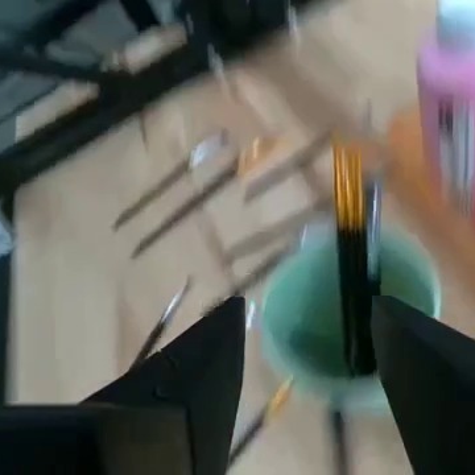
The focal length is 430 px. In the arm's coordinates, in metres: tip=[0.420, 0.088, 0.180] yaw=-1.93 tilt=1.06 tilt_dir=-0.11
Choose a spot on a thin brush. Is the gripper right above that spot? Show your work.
Thin brush: at (273, 408)
Where the gripper would land: (421, 450)
Offset right in the image: about -0.089 m
Offset up in the image: about 0.032 m
Image right, in the arm's axes = (cos(yaw), sin(yaw)) = (cos(-1.93), sin(-1.93)) = (-0.352, -0.936)
Image up, in the arm's axes = (-sin(yaw), cos(yaw)) = (0.936, -0.352)
Move = offset right * image right + offset up * image up = -0.089 * (-0.352, -0.936) + 0.032 * (0.936, -0.352) = (0.061, 0.072) m
Goal = tip + move = (0.420, 0.088) + (0.061, 0.072) = (0.481, 0.160) m
Distance to move = sqrt(0.061^2 + 0.072^2) = 0.094 m
Lined up (within 0.02 m)? 0.094 >= 0.02, so no
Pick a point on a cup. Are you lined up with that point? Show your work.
Cup: at (300, 308)
Where the gripper would land: (421, 450)
Offset right in the image: about -0.040 m
Offset up in the image: about 0.059 m
Image right, in the arm's axes = (cos(yaw), sin(yaw)) = (cos(-1.93), sin(-1.93)) = (-0.352, -0.936)
Image up, in the arm's axes = (-sin(yaw), cos(yaw)) = (0.936, -0.352)
Move = offset right * image right + offset up * image up = -0.040 * (-0.352, -0.936) + 0.059 * (0.936, -0.352) = (0.069, 0.017) m
Goal = tip + move = (0.420, 0.088) + (0.069, 0.017) = (0.489, 0.105) m
Distance to move = sqrt(0.069^2 + 0.017^2) = 0.071 m
Lined up (within 0.02 m)? 0.071 >= 0.02, so no
